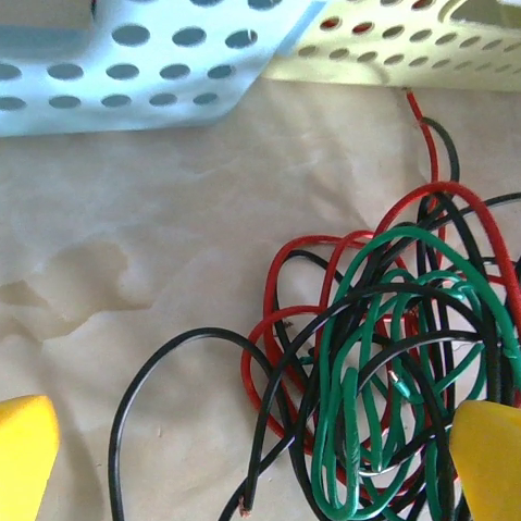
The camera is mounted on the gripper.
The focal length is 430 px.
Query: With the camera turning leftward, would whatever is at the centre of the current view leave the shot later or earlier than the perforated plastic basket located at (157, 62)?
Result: earlier
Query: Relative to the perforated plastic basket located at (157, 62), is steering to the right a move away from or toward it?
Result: away from
